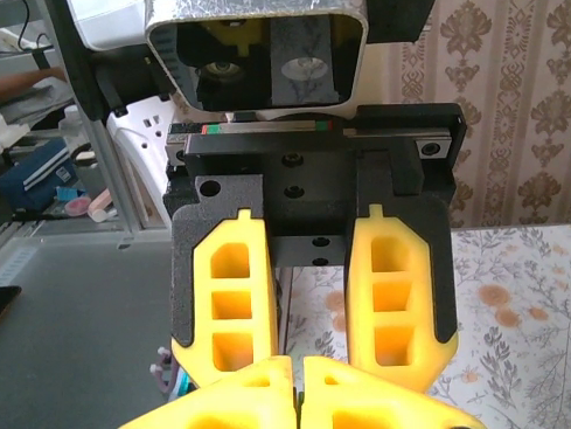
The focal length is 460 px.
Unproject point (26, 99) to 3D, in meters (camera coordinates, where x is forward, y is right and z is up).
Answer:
(1.368, -0.783, 0.346)

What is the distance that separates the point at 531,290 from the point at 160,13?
2.086 ft

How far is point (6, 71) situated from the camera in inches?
29.48

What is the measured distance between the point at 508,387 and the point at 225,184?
476mm

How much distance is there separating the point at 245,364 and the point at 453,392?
438mm

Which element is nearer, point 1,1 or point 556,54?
point 556,54

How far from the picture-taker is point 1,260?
806 mm

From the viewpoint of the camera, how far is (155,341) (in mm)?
603

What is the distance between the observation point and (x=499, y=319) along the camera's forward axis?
0.562 meters

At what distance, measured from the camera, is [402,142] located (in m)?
0.138

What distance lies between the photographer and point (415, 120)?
14.5cm

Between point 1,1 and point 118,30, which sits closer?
point 118,30

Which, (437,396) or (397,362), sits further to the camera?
(437,396)

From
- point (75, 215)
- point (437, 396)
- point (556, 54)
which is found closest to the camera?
point (437, 396)

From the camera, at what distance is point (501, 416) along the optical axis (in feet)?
1.511

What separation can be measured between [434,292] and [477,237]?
0.632 metres

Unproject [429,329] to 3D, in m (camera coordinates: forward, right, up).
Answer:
(0.118, 0.037, -0.030)

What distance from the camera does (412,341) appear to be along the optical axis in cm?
11.9

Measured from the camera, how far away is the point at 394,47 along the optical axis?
64.2 cm

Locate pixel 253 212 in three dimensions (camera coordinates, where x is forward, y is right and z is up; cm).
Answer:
(13.0, -0.9, 0.1)

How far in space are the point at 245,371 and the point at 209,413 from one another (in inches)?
0.50

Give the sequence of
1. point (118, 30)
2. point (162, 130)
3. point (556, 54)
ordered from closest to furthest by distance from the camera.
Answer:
point (118, 30)
point (162, 130)
point (556, 54)

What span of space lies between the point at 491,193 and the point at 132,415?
630mm
